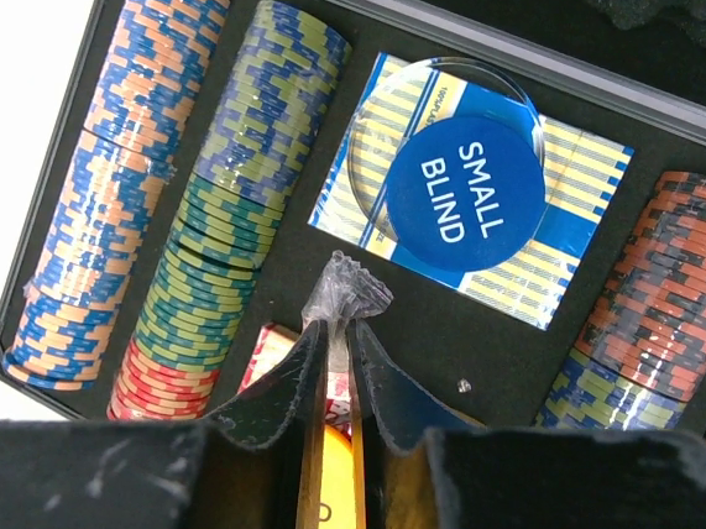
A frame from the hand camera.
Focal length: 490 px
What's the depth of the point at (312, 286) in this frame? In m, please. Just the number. 0.185
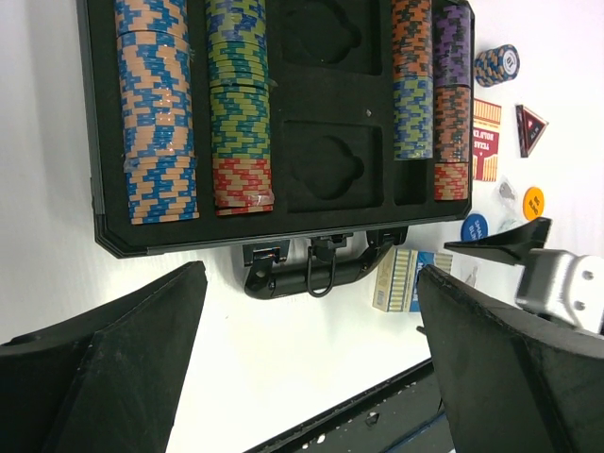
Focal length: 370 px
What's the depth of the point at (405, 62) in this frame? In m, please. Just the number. 0.298
